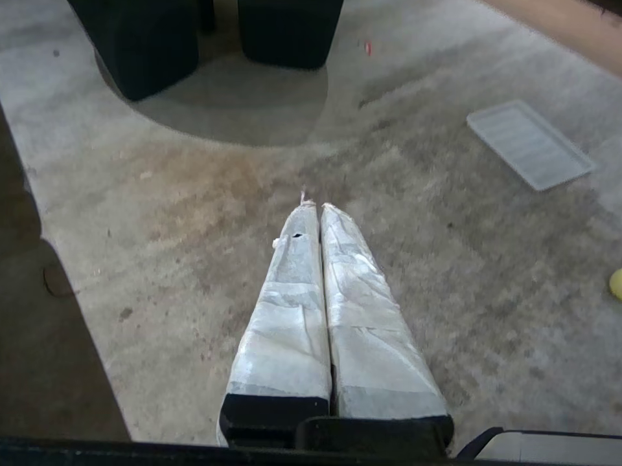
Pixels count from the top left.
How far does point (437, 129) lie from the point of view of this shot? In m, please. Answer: Point (437, 129) sits about 1.099m away.
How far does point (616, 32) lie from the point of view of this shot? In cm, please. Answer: It's 143.4cm away.
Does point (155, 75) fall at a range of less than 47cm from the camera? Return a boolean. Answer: False
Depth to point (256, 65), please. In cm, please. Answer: I'd estimate 120.6cm.
